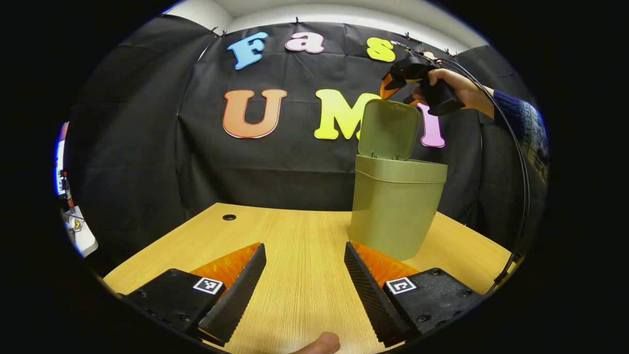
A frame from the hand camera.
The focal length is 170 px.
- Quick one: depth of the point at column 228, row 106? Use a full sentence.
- The point at column 228, row 106 sits 62.3 cm from the camera.
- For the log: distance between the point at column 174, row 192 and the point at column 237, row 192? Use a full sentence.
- The Euclidean distance from the point at column 174, row 192 to the point at column 237, row 192 measures 31.8 cm.
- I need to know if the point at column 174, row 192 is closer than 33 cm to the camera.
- No
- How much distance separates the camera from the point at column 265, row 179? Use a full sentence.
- The range from the camera to the point at column 265, row 179 is 68.3 cm.
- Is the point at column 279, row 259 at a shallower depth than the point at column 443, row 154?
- Yes
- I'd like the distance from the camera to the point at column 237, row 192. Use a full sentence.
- As far as I can tell, the point at column 237, row 192 is 67.6 cm from the camera.
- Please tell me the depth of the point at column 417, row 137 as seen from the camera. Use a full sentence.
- The image puts the point at column 417, row 137 at a depth of 73.0 cm.
